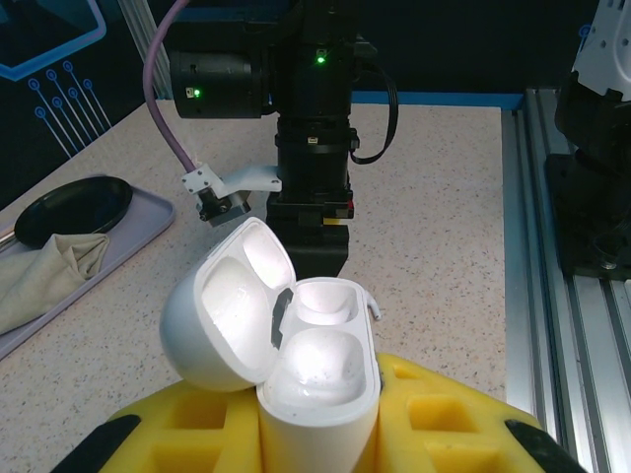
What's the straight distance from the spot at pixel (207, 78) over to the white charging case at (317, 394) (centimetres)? Approximately 23.5 cm.
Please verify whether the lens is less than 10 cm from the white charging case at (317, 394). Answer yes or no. yes
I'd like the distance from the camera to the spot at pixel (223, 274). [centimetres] Its depth is about 7.0 cm.
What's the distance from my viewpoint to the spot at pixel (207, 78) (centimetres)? The depth is 24.8 cm.
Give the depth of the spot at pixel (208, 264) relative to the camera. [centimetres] Around 6.6 cm.
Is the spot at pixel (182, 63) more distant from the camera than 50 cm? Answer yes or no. no
